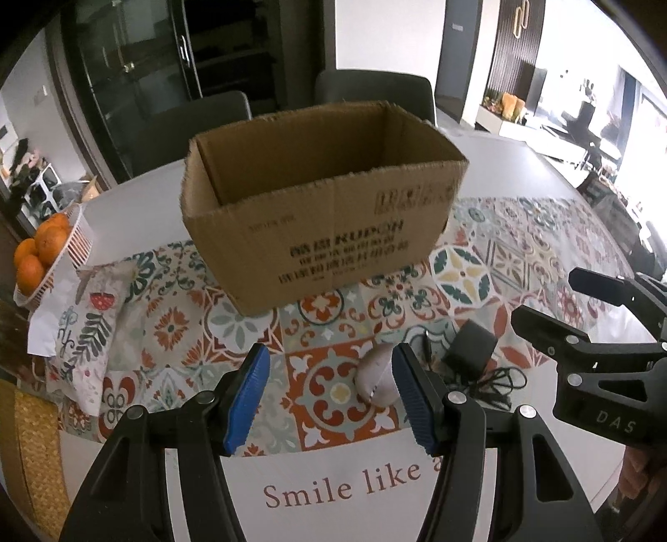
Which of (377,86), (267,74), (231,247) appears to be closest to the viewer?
(231,247)

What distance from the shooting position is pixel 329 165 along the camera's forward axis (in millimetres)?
306

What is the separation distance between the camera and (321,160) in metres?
0.295

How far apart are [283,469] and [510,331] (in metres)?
0.292

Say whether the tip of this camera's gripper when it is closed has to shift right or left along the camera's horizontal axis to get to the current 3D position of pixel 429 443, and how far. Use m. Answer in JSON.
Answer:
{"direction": "right", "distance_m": 0.031}

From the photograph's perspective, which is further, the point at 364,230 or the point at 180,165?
the point at 180,165

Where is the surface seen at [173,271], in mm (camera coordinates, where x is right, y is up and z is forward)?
(-219, 17, 309)

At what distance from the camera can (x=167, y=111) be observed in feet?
1.443

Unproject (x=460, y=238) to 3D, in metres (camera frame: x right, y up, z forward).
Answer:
(0.186, 0.065, 0.331)

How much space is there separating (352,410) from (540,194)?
0.589 metres

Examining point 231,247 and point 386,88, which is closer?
point 231,247

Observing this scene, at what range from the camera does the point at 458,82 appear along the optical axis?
2206 mm

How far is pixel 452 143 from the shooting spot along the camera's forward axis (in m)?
0.193

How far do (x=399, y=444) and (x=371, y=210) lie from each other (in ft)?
0.684

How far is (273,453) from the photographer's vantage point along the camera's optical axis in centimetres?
19.6

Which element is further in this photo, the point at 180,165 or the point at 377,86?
the point at 377,86

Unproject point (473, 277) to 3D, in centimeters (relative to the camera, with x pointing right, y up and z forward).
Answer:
(18.4, 0.7, 29.4)

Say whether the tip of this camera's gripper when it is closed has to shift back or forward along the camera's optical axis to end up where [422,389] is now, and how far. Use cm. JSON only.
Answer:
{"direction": "back", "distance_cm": 4.9}

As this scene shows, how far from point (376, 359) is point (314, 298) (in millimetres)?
101

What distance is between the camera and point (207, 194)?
0.233 metres

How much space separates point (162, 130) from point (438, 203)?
665 millimetres

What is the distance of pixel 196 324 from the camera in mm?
264

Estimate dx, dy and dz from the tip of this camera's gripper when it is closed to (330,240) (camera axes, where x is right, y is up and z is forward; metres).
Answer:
(0.000, 0.070, 0.077)

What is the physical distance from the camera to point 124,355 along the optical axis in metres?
0.240

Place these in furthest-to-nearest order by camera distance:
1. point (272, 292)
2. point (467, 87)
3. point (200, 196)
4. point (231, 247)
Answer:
point (467, 87)
point (272, 292)
point (200, 196)
point (231, 247)

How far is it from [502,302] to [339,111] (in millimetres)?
304

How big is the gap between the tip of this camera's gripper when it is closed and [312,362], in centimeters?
12.3
